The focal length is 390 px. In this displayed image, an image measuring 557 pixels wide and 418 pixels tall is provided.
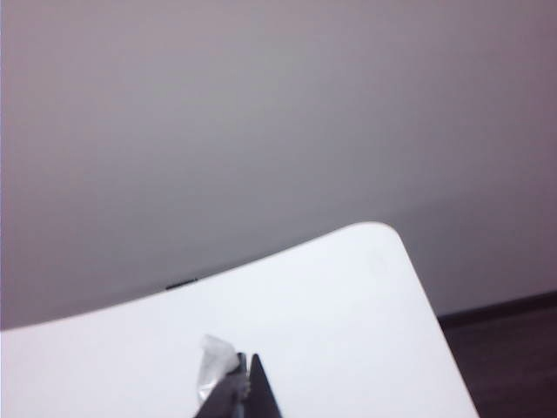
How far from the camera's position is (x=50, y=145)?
75.1 cm

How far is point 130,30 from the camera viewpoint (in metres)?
0.627

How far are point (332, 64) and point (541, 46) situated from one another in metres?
0.347

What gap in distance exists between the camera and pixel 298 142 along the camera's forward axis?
2.477 ft

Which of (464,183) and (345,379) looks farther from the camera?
(464,183)

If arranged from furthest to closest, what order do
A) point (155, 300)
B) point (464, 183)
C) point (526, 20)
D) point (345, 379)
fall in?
1. point (464, 183)
2. point (526, 20)
3. point (155, 300)
4. point (345, 379)

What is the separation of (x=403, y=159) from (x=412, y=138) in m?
0.047

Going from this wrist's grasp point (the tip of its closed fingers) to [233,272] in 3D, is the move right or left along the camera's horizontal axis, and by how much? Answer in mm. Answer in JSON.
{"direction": "left", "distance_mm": 57}

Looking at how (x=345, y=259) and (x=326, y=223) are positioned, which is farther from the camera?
(x=326, y=223)

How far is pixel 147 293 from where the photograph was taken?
1.003 m

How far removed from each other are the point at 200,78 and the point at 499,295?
0.911 metres

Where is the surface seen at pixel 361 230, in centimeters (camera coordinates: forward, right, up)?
(50.2, 9.9, -2.9)

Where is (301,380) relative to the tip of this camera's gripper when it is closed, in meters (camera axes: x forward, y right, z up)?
(0.267, 0.025, -0.121)

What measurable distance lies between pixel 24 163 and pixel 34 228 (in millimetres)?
173

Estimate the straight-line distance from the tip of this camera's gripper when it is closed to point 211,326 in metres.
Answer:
0.381

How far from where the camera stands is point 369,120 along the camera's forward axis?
2.392 feet

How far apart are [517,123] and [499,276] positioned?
42.8cm

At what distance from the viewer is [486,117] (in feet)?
2.393

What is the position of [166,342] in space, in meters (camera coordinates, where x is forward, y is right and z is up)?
(0.460, -0.135, -0.156)

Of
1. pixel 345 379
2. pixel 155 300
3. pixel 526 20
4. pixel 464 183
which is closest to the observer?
pixel 345 379

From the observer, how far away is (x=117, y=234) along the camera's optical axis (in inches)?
35.01

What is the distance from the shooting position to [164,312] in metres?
0.504

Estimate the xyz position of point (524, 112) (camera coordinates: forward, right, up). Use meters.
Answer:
(0.724, 0.439, 0.173)

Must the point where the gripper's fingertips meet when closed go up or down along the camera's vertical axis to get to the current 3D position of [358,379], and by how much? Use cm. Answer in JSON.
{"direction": "down", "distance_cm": 11.2}

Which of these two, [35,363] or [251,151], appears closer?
[35,363]

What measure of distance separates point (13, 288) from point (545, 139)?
1.238m

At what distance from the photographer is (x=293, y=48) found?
2.129 feet
